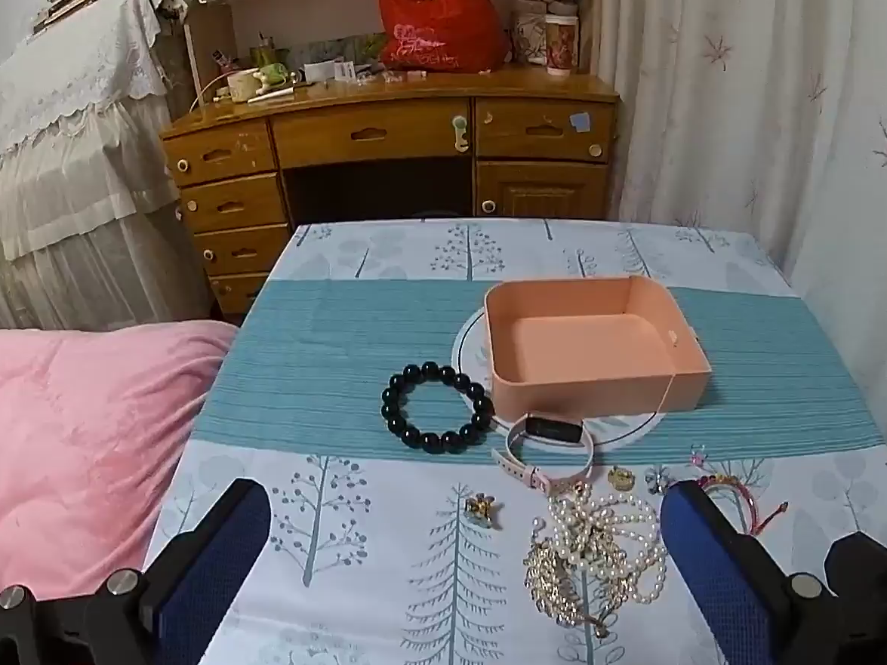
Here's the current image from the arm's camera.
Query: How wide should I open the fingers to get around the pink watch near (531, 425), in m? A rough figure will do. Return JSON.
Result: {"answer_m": 0.07}
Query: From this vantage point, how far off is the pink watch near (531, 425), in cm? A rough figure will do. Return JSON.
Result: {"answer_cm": 35}
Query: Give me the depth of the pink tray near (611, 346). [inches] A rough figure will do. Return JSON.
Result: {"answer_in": 16}
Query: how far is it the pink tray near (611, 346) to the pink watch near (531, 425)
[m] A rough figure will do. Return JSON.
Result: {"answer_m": 0.13}
